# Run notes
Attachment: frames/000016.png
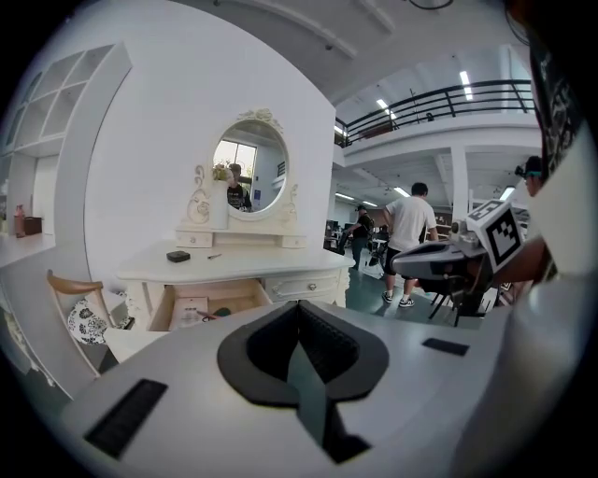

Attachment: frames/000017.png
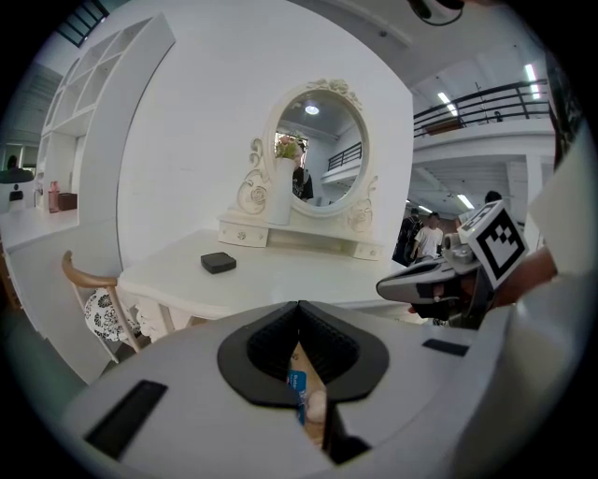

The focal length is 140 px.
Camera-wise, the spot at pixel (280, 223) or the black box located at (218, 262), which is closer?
The black box located at (218, 262)
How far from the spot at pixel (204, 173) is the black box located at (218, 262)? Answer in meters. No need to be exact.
0.5 m
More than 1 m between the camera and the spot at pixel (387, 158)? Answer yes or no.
No
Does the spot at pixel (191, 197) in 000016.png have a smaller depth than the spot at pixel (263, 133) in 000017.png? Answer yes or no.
No
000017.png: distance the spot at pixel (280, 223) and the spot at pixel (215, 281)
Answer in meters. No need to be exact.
0.3 m
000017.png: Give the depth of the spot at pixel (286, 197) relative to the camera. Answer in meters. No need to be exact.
0.5 m
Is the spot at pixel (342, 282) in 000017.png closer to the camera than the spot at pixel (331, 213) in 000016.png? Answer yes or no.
Yes
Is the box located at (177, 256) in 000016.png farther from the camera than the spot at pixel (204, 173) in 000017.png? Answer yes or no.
No
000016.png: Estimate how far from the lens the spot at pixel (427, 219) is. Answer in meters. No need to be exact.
1.3 m
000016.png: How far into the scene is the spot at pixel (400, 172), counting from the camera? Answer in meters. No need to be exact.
3.2 m
